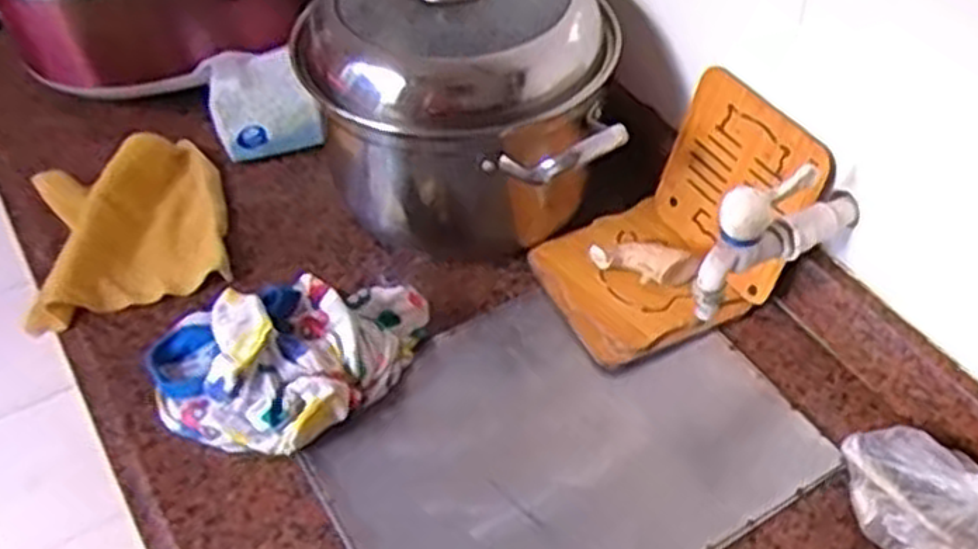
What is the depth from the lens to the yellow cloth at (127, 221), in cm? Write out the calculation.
Edge pixels: (34, 186), (224, 187)
Physical size across the view: about 15.4 cm
Size in the image = sqrt((224 - 34)^2 + (187 - 186)^2) = 190 px
Focal length: about 960 px
Distance = focal length * physical size / size in the image = 960 * 15.4 / 190 = 77.8 cm
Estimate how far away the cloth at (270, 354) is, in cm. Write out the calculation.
Edge pixels: (148, 375), (429, 320)
Physical size across the view: about 19.5 cm
Size in the image = sqrt((429 - 148)^2 + (375 - 320)^2) = 286 px
Distance = focal length * physical size / size in the image = 960 * 19.5 / 286 = 65.5 cm
